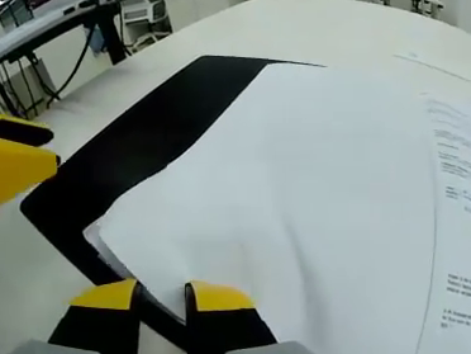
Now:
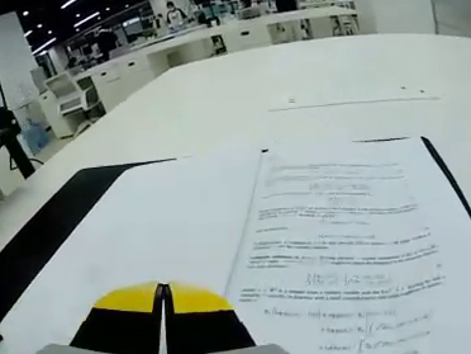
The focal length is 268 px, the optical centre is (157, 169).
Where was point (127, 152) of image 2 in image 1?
[258, 50]
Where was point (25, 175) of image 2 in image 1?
[115, 61]
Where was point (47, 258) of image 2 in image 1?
[195, 132]
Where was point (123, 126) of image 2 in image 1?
[237, 29]
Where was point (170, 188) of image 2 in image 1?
[334, 89]
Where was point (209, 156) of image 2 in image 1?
[361, 74]
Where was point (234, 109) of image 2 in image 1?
[362, 44]
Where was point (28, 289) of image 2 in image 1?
[177, 165]
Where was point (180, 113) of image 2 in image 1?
[304, 31]
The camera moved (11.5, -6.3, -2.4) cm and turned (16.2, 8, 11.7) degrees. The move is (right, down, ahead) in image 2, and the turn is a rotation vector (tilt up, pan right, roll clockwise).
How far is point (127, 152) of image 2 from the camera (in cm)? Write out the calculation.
Same point in image 1: (258, 50)
Lens distortion: too large to triangulate
Depth ≈ 41.8 cm
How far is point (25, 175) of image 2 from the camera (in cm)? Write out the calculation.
Same point in image 1: (115, 61)
Lens distortion: too large to triangulate
Depth ≈ 59.3 cm
